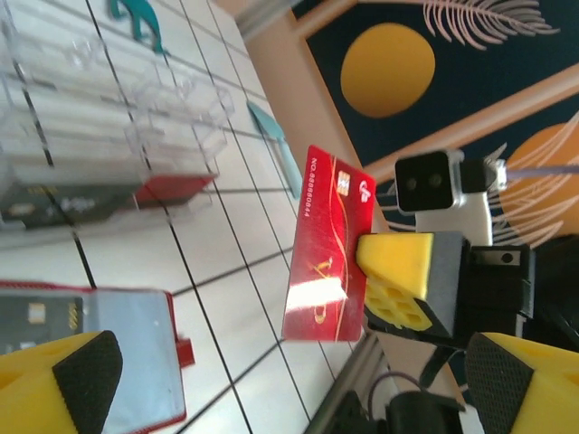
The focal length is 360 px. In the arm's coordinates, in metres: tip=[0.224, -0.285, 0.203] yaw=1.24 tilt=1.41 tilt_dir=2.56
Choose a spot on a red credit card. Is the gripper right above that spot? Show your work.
Red credit card: at (324, 244)
Spot straight below the gripper: left of the picture
Error right in the picture ≈ 0.034 m
Error up in the picture ≈ 0.065 m
Picture right, in the arm's axes = (cos(yaw), sin(yaw)) = (cos(1.24), sin(1.24)) = (0.325, 0.946)
Picture up, in the arm's axes = (-sin(yaw), cos(yaw)) = (-0.946, 0.325)
Move = error right × picture right + error up × picture up = 0.034 × (0.325, 0.946) + 0.065 × (-0.946, 0.325) = (-0.050, 0.053) m
Goal = tip + move = (0.224, -0.285) + (-0.050, 0.053) = (0.174, -0.232) m
Distance to move = √((-0.050)² + 0.053²) = 0.073 m
Lined up (within 0.02 m)? 0.073 ≥ 0.02, so no
